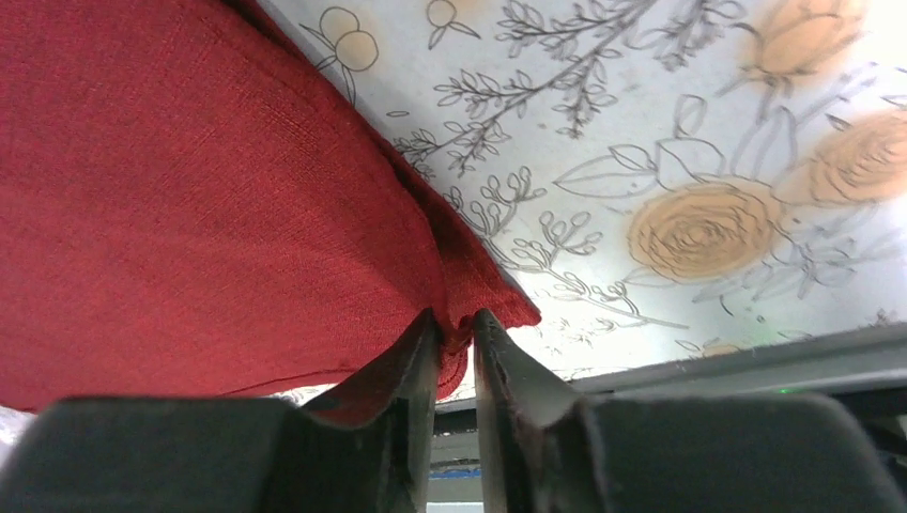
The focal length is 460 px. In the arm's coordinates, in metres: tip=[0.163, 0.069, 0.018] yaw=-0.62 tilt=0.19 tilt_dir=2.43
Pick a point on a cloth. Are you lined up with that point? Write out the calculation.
Cloth: at (231, 243)
Going straight down, the gripper lands at: (464, 281)
Error right in the image ~ -0.086 m
Error up in the image ~ 0.004 m
Image right, in the arm's axes = (cos(yaw), sin(yaw)) = (cos(-0.62), sin(-0.62)) = (0.814, -0.581)
Image up, in the arm's axes = (-sin(yaw), cos(yaw)) = (0.581, 0.814)
Move = error right * image right + error up * image up = -0.086 * (0.814, -0.581) + 0.004 * (0.581, 0.814) = (-0.068, 0.053) m
Goal = tip + move = (0.163, 0.069) + (-0.068, 0.053) = (0.095, 0.122) m
Length of the move = sqrt((-0.068)**2 + 0.053**2) = 0.086 m
Lined up (within 0.02 m)? 0.086 >= 0.02, so no
